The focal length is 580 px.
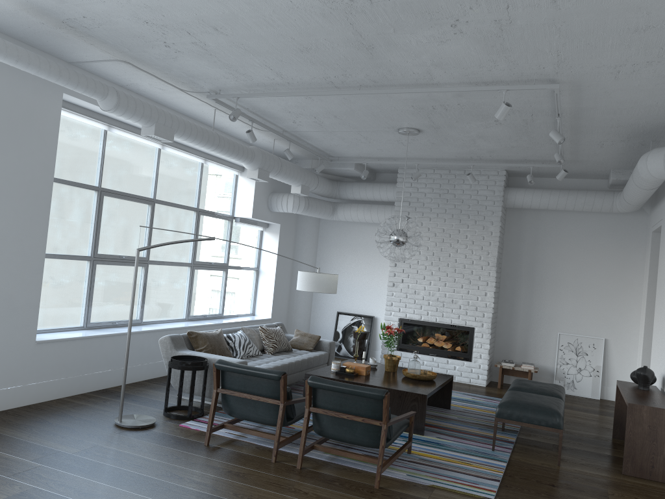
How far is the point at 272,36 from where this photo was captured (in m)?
4.32

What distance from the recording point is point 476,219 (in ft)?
28.5

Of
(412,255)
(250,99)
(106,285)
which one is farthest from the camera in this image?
(106,285)

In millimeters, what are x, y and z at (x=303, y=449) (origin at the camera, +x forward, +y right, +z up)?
(4389, -220, -1527)

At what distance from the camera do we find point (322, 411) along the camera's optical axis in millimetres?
4384

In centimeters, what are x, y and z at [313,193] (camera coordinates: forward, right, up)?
(1001, -32, 97)

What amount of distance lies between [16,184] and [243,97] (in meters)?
2.22

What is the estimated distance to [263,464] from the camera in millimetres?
4387

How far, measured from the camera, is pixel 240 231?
1664 inches

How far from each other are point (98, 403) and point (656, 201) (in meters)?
7.23

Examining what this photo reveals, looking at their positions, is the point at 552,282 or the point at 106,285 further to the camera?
the point at 106,285

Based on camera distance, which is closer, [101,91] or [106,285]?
[101,91]

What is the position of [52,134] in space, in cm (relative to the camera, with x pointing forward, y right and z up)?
(536, -261, 107)

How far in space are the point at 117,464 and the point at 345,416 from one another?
166cm

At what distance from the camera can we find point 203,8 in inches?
155

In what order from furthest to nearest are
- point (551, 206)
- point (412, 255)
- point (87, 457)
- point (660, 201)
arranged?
point (551, 206) → point (660, 201) → point (412, 255) → point (87, 457)

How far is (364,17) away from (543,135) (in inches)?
132

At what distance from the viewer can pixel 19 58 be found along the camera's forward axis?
167 inches

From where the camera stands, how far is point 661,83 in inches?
178

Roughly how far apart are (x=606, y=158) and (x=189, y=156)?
17.7ft

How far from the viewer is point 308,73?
201 inches

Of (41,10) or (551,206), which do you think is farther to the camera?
(551,206)

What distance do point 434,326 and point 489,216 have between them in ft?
6.11
